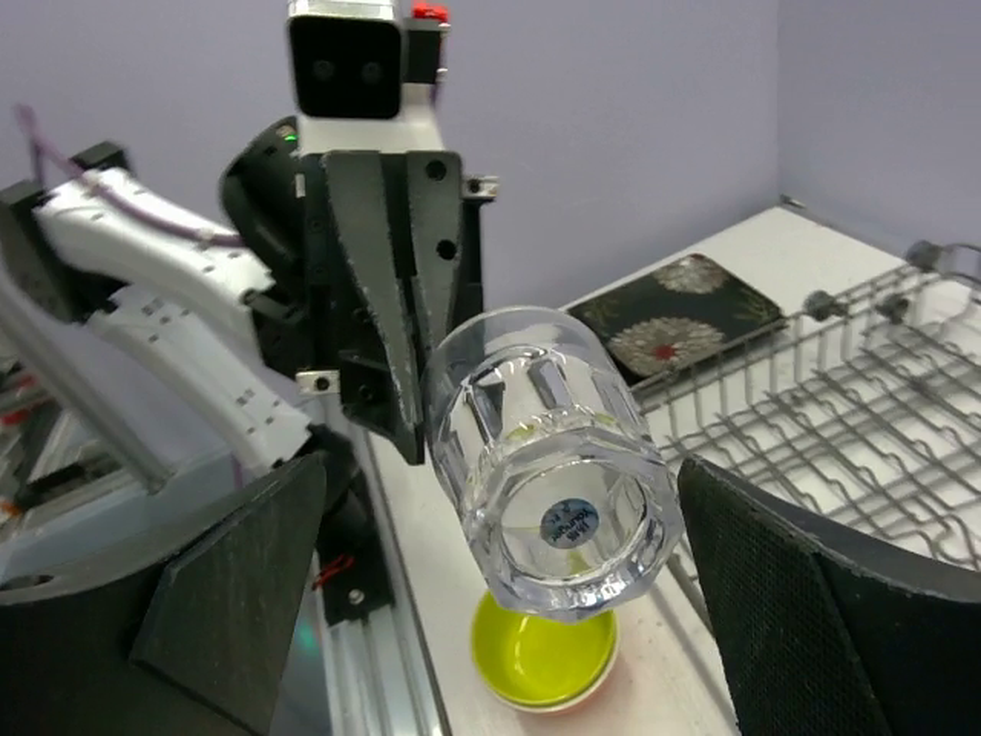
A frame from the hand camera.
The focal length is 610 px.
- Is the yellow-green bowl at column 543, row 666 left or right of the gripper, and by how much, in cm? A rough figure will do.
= right 3
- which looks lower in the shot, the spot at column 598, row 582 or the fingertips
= the spot at column 598, row 582
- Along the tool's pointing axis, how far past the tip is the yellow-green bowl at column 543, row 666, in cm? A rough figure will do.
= 5
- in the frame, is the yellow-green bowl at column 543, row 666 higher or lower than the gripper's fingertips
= lower
